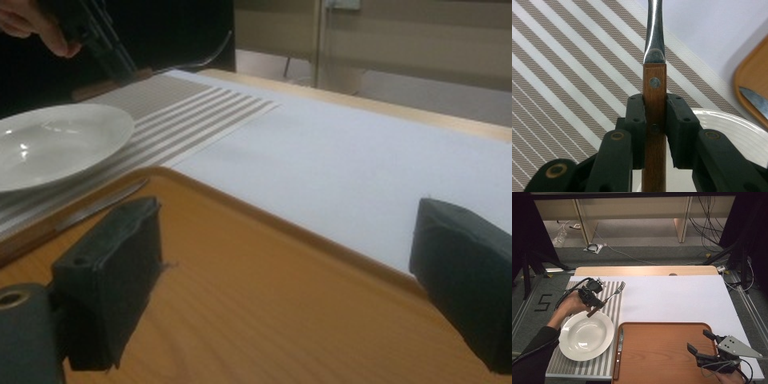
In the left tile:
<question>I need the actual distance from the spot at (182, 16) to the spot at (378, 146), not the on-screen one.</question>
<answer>Approximately 74.9cm</answer>
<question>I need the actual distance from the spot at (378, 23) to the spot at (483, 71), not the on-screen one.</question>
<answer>Approximately 43.5cm</answer>
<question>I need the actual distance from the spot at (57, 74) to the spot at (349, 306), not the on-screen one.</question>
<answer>Approximately 66.8cm</answer>
